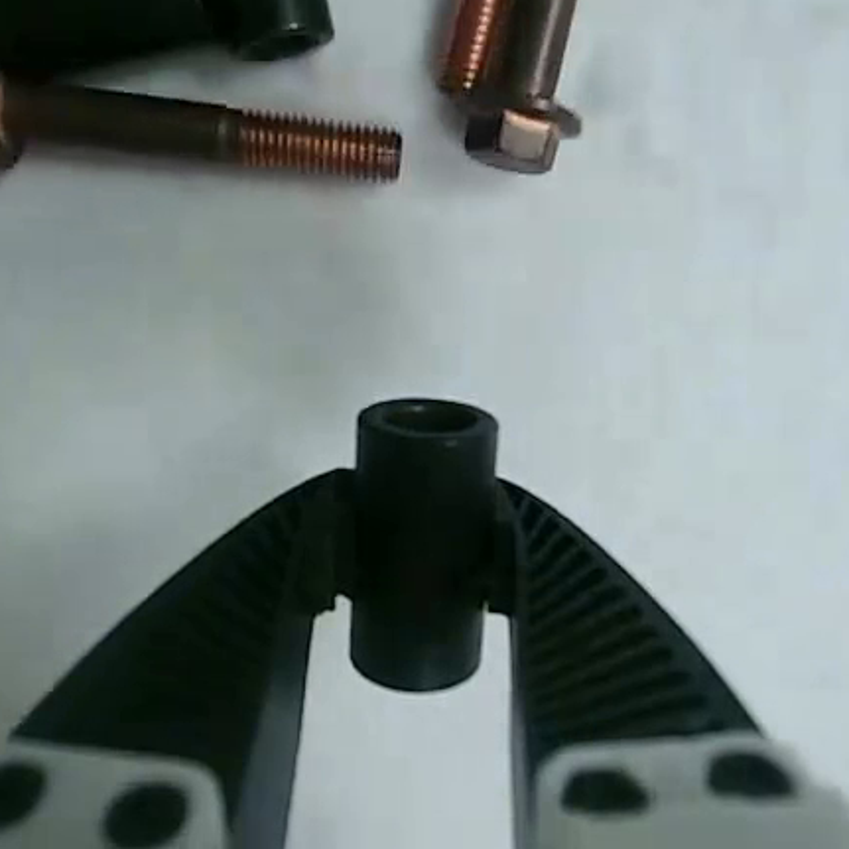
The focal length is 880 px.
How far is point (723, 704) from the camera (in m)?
0.088
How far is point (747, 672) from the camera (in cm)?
16.8
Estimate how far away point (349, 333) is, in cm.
15.9
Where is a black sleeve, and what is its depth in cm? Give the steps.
Position in the image: (424, 546)
Opposite edges: (418, 692), (433, 401)
Span in the image = sqrt((433 - 418)^2 + (692 - 401)^2) = 291 px
Actual span: about 4.2 cm
Distance from the camera = focal length * actual span / span in the image = 880 * 4.2 / 291 = 12.7 cm
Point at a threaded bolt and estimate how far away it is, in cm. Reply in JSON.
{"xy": [164, 121], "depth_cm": 14.5}
